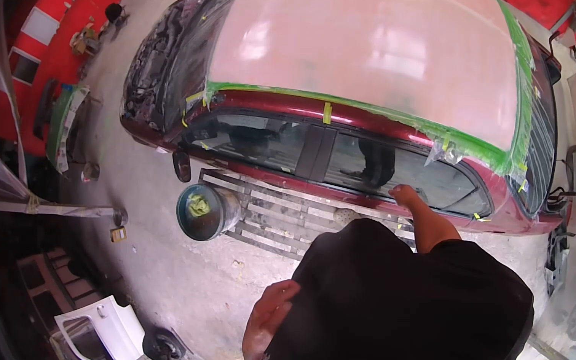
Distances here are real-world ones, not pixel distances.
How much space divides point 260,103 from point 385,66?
471mm

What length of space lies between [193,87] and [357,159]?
3282 millimetres

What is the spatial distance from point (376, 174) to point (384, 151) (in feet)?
0.612

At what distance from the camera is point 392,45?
66.0cm

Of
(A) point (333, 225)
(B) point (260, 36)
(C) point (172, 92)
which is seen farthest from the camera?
(C) point (172, 92)

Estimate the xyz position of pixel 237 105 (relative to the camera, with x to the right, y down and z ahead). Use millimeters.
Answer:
(-202, -292, 888)

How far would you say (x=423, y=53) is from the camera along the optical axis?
64.4 cm

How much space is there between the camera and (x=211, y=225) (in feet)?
4.183

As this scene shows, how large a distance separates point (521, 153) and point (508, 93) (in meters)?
0.266

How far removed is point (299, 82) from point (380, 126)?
1.050ft

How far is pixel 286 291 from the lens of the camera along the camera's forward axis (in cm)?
36.4

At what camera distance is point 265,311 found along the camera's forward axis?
338 millimetres

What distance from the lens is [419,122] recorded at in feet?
2.222

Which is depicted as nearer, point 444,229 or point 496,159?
point 444,229

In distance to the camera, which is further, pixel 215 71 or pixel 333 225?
pixel 333 225

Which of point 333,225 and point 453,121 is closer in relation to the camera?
point 453,121

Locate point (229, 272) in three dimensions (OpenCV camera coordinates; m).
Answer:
(-0.677, 1.048, 2.468)

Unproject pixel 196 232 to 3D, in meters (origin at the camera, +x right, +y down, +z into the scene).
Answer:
(-0.529, 0.305, 1.262)

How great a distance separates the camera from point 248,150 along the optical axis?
5.337ft

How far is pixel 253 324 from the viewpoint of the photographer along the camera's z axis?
32.7cm

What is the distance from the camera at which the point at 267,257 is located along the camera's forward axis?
231.7 cm

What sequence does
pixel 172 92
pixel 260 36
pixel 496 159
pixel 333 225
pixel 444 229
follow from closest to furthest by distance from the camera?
1. pixel 444 229
2. pixel 496 159
3. pixel 260 36
4. pixel 333 225
5. pixel 172 92

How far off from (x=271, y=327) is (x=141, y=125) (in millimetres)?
2183
